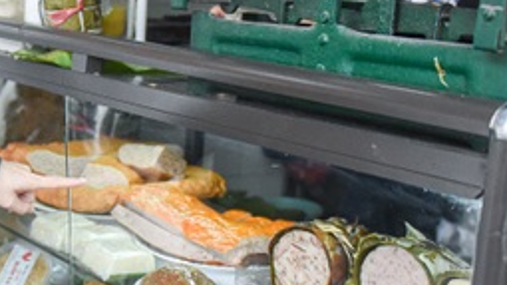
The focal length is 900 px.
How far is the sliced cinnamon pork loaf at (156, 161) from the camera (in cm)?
263.9
